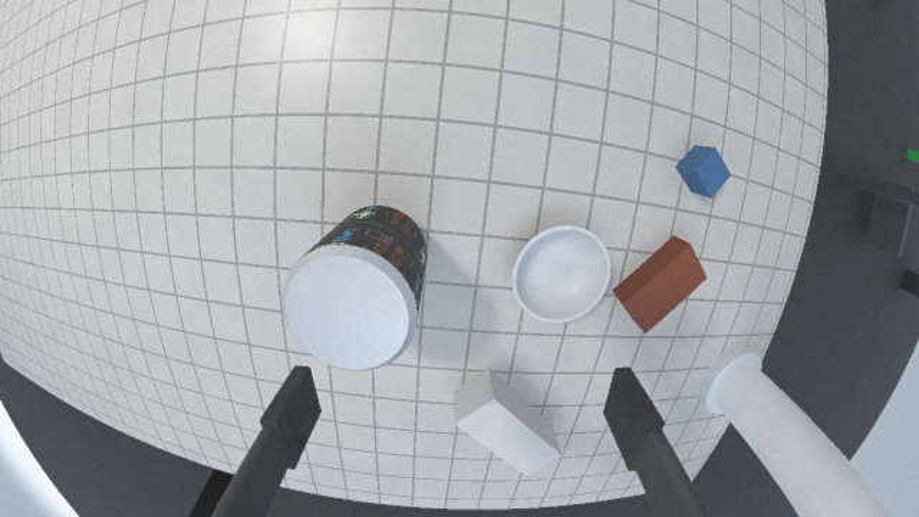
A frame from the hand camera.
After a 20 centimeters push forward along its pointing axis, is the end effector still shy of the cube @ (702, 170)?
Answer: No.
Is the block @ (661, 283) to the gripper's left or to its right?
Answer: Right.
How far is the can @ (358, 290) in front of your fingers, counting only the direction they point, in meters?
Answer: Approx. 0.068 meters.
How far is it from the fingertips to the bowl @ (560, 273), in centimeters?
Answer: Approx. 19.8 centimeters.
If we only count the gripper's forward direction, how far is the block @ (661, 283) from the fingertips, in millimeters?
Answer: Approx. 161 millimeters.
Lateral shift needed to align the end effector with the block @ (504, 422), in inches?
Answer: 1.4 inches right.
